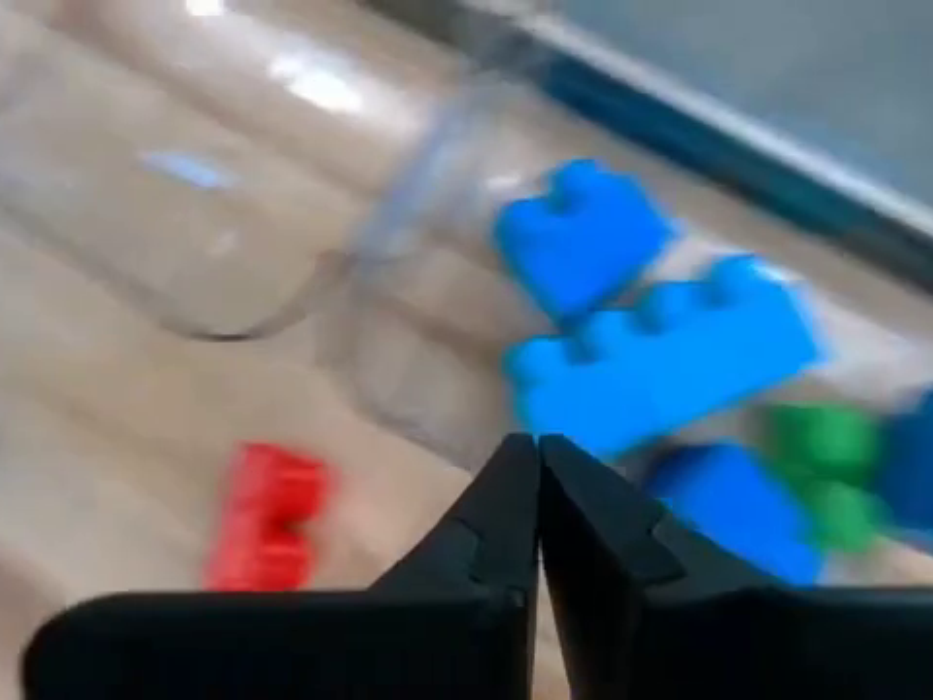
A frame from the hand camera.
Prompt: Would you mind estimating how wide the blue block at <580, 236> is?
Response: It measures about 6.7 cm.

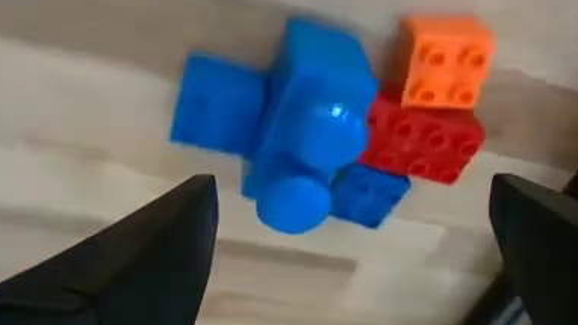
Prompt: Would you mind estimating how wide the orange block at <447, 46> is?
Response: It measures about 3.6 cm.

